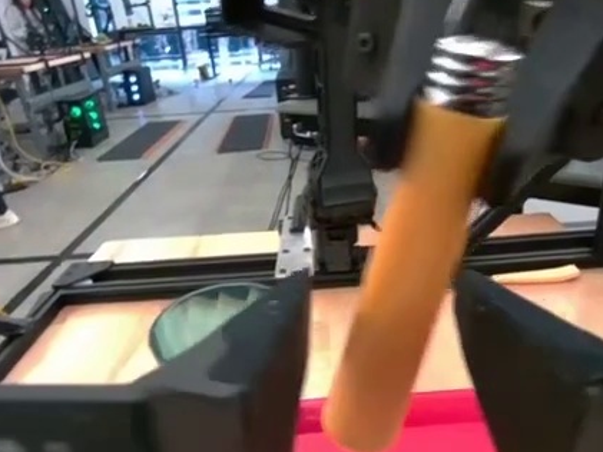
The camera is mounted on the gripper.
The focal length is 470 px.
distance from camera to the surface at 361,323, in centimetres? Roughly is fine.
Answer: About 10 centimetres
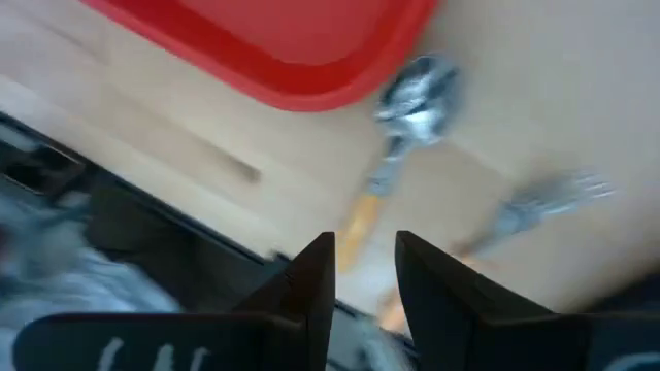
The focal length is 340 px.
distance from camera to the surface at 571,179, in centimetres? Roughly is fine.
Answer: About 19 centimetres
